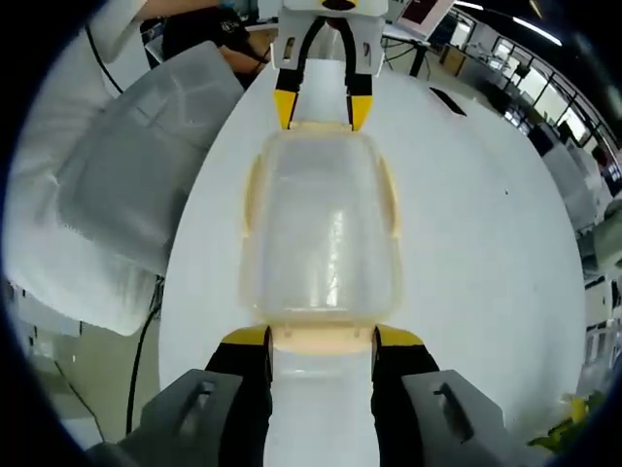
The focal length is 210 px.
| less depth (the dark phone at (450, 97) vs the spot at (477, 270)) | spot at (477, 270) |
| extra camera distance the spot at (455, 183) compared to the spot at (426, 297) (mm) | 78 |
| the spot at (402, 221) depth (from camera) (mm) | 249 |
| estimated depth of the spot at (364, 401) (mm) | 162 |
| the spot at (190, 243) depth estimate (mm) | 219 |
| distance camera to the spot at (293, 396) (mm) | 162 |
